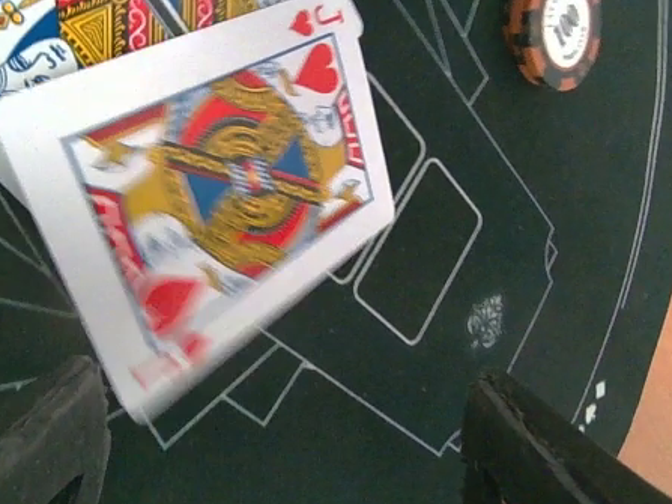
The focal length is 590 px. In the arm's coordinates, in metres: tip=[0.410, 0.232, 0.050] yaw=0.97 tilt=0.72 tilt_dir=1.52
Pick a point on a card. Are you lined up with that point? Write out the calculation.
Card: at (202, 173)
Going straight down, the gripper lands at: (190, 335)
Offset right in the picture ≈ 0.003 m
Offset up in the picture ≈ 0.035 m
Picture right, in the arm's axes = (cos(yaw), sin(yaw)) = (cos(0.97), sin(0.97)) = (0.565, 0.825)
Picture up, in the arm's axes = (-sin(yaw), cos(yaw)) = (-0.825, 0.565)
Move = offset right × picture right + offset up × picture up = 0.003 × (0.565, 0.825) + 0.035 × (-0.825, 0.565) = (-0.027, 0.022) m
Goal = tip + move = (0.410, 0.232) + (-0.027, 0.022) = (0.383, 0.254) m
Distance to move = √((-0.027)² + 0.022²) = 0.035 m
Lined up (within 0.02 m)? 0.035 ≥ 0.02, so no
